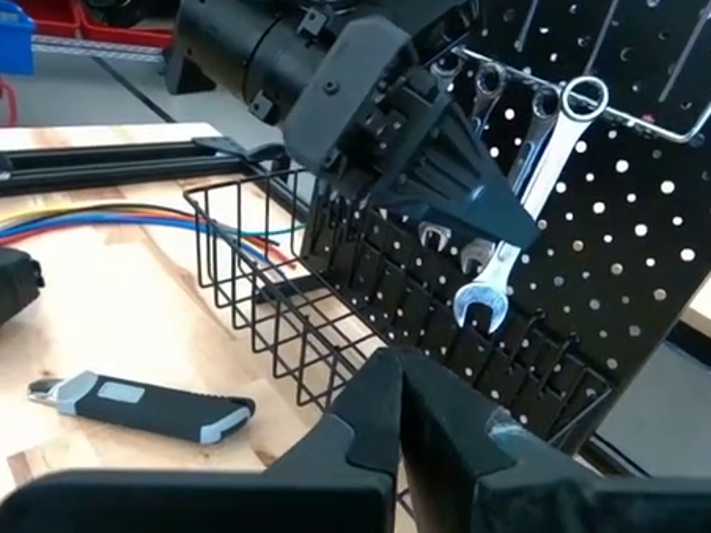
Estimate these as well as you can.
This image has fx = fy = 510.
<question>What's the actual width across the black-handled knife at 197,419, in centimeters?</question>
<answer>3.0</answer>
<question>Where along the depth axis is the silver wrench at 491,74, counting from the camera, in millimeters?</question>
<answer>317</answer>
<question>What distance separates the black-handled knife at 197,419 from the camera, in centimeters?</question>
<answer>33.6</answer>
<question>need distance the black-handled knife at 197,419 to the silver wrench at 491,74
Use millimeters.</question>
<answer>292</answer>
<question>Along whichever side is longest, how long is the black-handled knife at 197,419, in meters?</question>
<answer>0.151</answer>
